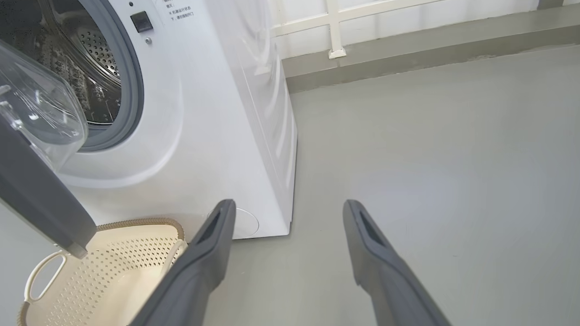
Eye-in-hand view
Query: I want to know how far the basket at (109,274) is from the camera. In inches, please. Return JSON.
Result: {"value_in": 22.9}
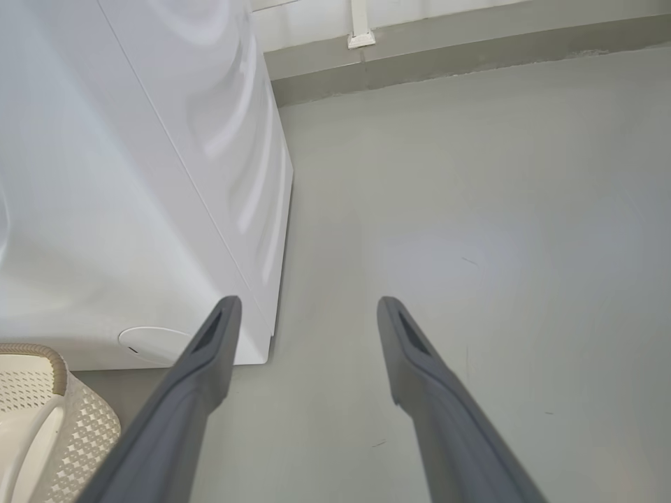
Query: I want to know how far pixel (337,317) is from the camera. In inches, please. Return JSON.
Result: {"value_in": 18.4}
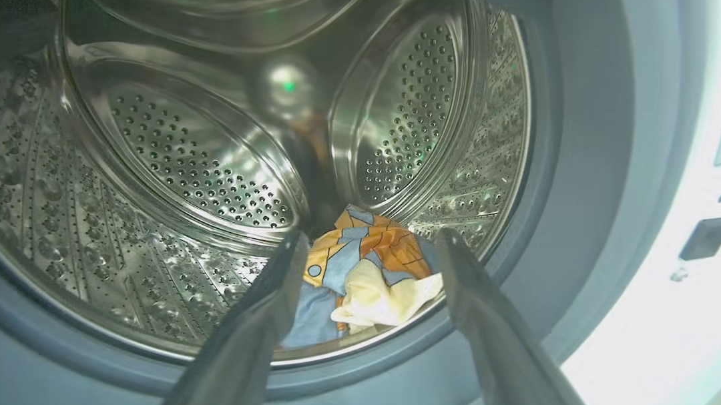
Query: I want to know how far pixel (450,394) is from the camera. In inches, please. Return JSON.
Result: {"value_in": 7.3}
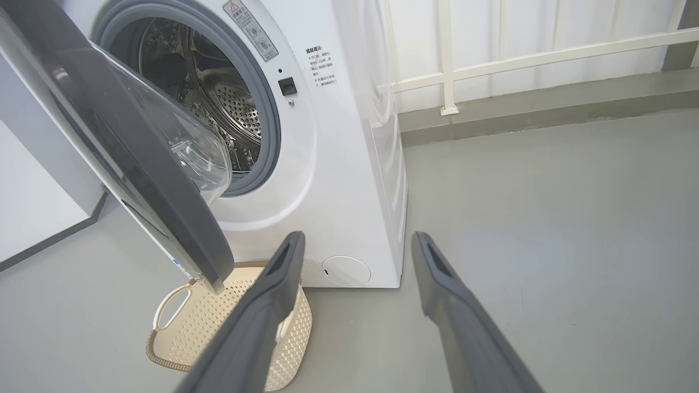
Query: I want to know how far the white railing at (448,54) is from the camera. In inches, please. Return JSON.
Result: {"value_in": 38.5}
